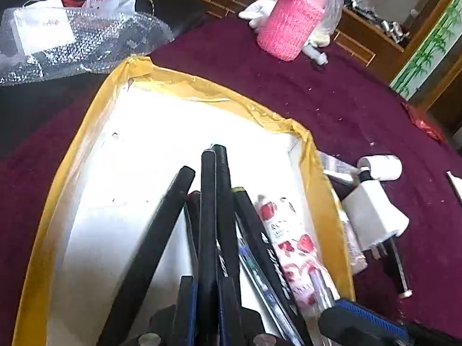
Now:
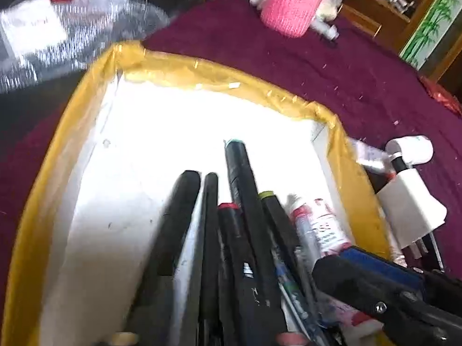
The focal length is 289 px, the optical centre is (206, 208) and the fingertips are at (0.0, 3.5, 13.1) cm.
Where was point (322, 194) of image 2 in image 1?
[289, 195]
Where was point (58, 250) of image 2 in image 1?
[68, 229]
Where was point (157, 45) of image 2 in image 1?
[162, 59]
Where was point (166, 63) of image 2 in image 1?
[170, 76]
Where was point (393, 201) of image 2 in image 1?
[355, 207]
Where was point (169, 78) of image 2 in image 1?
[171, 89]
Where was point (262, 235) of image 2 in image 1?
[230, 221]
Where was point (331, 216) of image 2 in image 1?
[294, 213]
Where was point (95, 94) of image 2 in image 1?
[111, 97]
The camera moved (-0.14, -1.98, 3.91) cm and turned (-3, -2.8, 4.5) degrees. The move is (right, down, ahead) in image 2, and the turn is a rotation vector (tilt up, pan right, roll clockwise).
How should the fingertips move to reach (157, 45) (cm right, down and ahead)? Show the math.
Same point in image 1: (162, 59)
Lens distortion: too large to triangulate
Depth ≈ 27.2 cm
Right of the camera ≈ -5.3 cm
Down from the camera ≈ -17.7 cm
Offset = (right, down, depth) − fingertips = (-5.3, -17.7, 27.2) − (0.0, 3.5, 13.1) = (-5.3, -21.2, 14.1) cm
Between the fingers? no
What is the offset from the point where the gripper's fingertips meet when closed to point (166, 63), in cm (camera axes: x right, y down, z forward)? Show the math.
Same point in image 1: (170, 76)
Lens distortion: too large to triangulate
Depth ≈ 18.1 cm
Right of the camera ≈ -2.8 cm
Down from the camera ≈ -10.1 cm
Offset = (right, down, depth) − fingertips = (-2.8, -10.1, 18.1) − (0.0, 3.5, 13.1) = (-2.8, -13.6, 5.0) cm
Between the fingers? no
